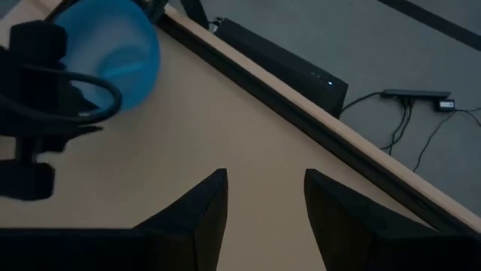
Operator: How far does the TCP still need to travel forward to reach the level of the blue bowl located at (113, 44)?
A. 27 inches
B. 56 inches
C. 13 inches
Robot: C
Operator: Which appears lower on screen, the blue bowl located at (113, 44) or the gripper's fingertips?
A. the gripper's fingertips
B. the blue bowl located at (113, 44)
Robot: A
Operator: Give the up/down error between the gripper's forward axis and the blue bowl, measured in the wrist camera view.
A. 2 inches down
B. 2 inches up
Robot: B
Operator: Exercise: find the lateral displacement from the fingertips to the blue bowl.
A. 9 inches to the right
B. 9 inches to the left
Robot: B
